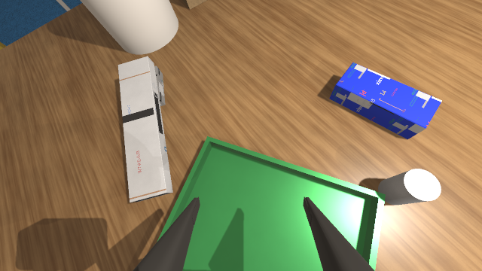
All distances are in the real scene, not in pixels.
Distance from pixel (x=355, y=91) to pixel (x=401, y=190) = 13.0 centimeters
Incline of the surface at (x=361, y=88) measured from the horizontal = 0 deg
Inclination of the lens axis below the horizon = 65 deg
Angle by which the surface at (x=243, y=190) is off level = 0 deg
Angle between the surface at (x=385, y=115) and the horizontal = 90 deg
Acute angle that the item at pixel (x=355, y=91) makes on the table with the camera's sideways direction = 40 deg
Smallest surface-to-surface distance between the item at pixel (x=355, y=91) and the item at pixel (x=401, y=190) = 6.0 centimeters
